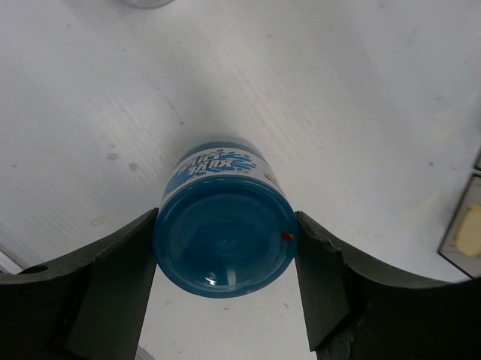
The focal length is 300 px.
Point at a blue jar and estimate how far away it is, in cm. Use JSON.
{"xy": [226, 230], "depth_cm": 12.0}
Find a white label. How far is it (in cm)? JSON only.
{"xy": [216, 161], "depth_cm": 13.0}
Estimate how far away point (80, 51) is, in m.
0.181
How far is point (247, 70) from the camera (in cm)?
19.4
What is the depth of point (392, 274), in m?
0.071
